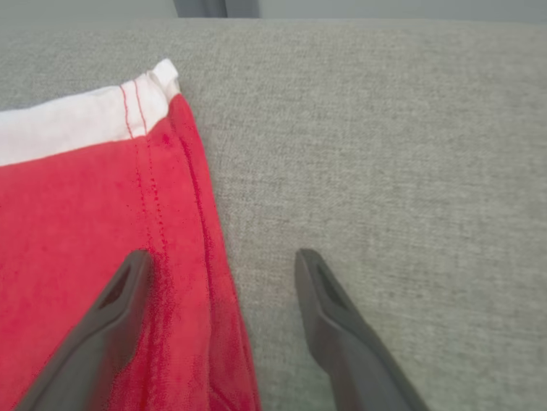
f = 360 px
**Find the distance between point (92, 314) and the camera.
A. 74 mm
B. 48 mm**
A. 74 mm

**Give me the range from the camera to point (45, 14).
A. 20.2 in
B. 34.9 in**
A. 20.2 in

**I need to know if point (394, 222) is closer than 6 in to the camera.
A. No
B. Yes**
B. Yes

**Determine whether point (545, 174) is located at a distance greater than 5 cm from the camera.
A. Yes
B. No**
A. Yes

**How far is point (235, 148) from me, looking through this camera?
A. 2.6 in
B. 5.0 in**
B. 5.0 in

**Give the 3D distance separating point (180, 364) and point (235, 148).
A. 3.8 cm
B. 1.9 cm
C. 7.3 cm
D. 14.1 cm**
C. 7.3 cm

